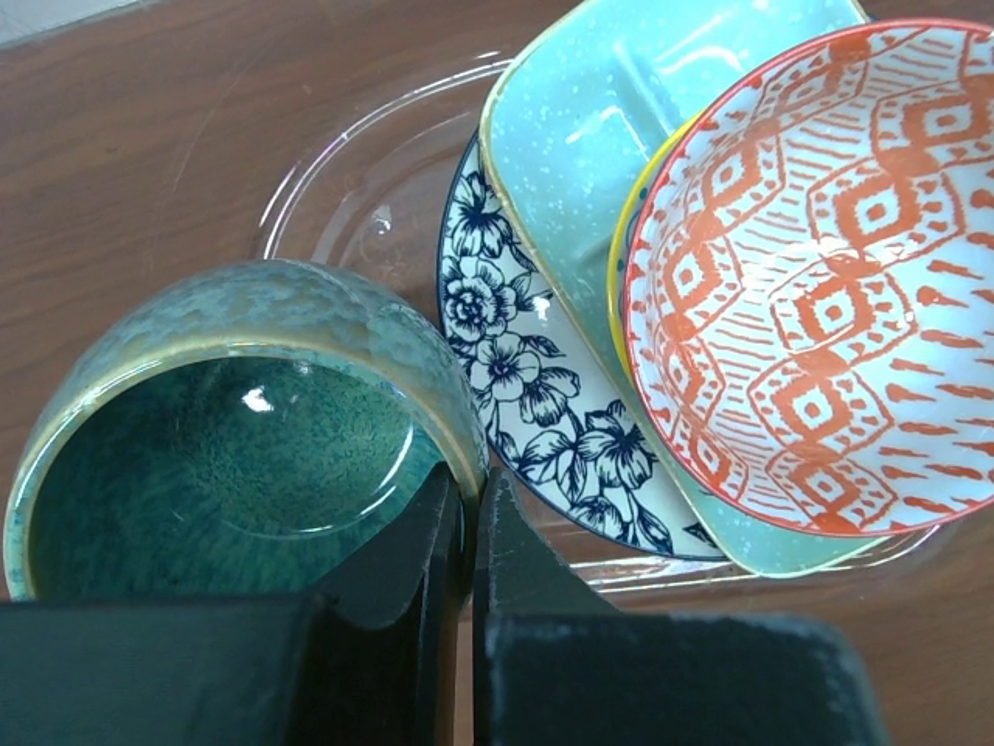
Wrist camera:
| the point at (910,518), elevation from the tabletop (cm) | 14 |
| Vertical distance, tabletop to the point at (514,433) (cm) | 5 |
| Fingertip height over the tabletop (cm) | 14 |
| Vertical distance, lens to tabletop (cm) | 29 |
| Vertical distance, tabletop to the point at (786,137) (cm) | 12 |
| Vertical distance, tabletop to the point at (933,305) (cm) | 11 |
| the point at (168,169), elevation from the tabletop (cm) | 0 |
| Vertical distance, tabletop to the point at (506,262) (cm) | 5 |
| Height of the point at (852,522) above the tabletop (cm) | 14 |
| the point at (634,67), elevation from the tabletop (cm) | 6 |
